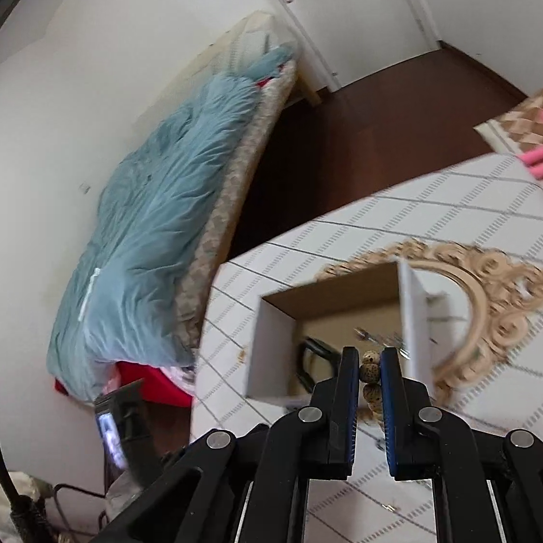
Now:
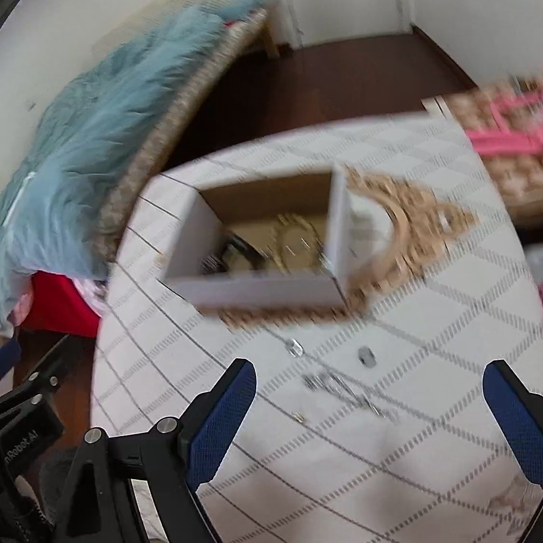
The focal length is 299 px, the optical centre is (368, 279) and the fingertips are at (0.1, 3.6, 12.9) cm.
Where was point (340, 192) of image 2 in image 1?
[409, 284]
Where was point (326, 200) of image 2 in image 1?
[397, 293]
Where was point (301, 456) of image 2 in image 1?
[393, 538]
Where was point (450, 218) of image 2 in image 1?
[528, 282]
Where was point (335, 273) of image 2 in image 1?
[418, 377]
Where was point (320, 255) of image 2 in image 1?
[399, 354]
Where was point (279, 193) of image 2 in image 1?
[347, 288]
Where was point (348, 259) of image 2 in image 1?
[430, 349]
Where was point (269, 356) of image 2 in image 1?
[360, 452]
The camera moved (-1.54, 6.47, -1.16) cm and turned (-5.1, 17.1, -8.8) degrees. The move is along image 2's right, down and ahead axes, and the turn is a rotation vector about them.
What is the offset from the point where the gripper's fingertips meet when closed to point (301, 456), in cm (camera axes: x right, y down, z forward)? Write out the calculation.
Same point in image 1: (393, 538)
Lens distortion: too large to triangulate
Estimated depth ≈ 22.3 cm
Right of the camera ≈ -5.8 cm
Down from the camera ≈ 15.5 cm
From the fingertips = (right, down, depth) - fingertips = (-5.8, 15.5, 22.3) - (0.1, 3.6, 12.9) = (-5.9, 11.9, 9.4) cm
Would closing now pinch that exact spot? no
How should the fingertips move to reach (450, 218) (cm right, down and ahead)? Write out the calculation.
Same point in image 1: (528, 282)
Lens distortion: too large to triangulate
Estimated depth ≈ 31.8 cm
Right of the camera ≈ 9.1 cm
Down from the camera ≈ -6.8 cm
From the fingertips = (right, down, depth) - fingertips = (9.1, -6.8, 31.8) - (0.1, 3.6, 12.9) = (9.0, -10.4, 18.9) cm
Would closing now pinch that exact spot? no
